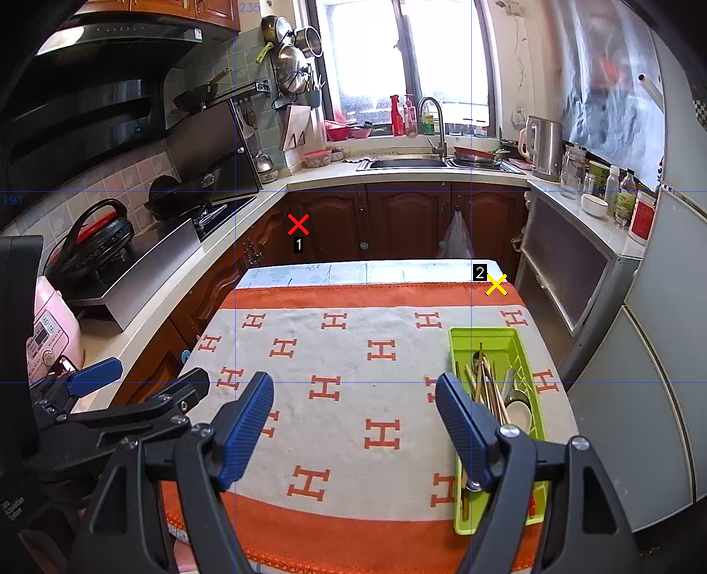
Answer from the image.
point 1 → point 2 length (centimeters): 94.6
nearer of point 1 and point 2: point 2
